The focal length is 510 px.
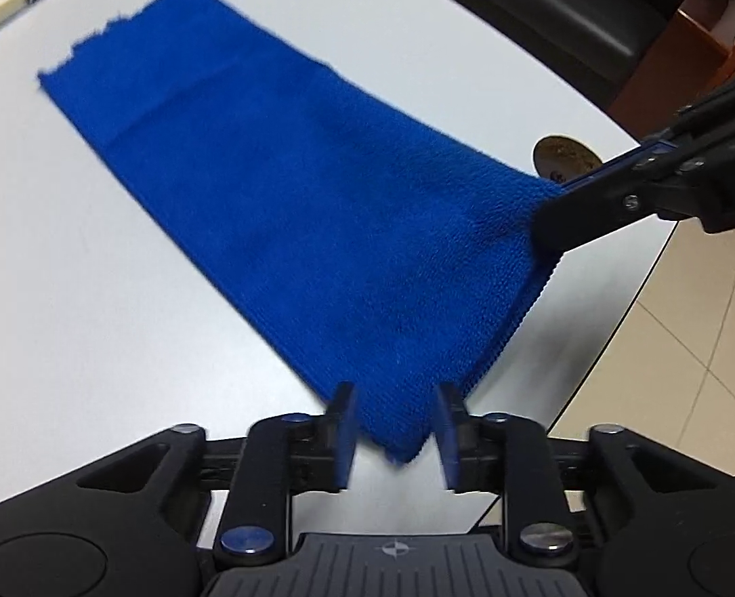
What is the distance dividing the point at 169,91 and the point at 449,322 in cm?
21.4

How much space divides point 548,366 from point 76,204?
0.26 m

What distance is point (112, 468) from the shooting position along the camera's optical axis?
0.08 metres

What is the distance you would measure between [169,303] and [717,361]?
150.7 centimetres

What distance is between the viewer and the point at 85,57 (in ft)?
0.92

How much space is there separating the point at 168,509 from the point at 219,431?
0.14 metres

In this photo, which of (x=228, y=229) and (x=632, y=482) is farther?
(x=228, y=229)

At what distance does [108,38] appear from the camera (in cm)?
29.0

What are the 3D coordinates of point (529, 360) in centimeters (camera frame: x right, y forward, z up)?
(8.1, 24.4, -3.1)

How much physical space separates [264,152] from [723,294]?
1.60 m

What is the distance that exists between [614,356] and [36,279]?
1.25 meters

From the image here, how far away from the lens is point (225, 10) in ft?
1.02

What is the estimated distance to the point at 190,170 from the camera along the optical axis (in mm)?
254

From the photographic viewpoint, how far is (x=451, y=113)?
30.8cm

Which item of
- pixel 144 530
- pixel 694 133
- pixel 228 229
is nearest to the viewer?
pixel 144 530

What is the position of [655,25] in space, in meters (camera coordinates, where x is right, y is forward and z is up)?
(0.890, 1.228, 0.845)

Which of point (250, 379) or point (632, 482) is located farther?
point (250, 379)

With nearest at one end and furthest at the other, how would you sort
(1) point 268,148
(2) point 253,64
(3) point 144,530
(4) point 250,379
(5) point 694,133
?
(3) point 144,530 < (5) point 694,133 < (4) point 250,379 < (1) point 268,148 < (2) point 253,64

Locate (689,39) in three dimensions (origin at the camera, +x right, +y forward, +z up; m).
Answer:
(0.846, 1.014, 0.678)

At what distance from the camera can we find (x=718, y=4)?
44.25 inches

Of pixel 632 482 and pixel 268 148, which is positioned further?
pixel 268 148

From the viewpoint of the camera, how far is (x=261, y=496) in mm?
77

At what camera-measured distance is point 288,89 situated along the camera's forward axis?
0.949 ft
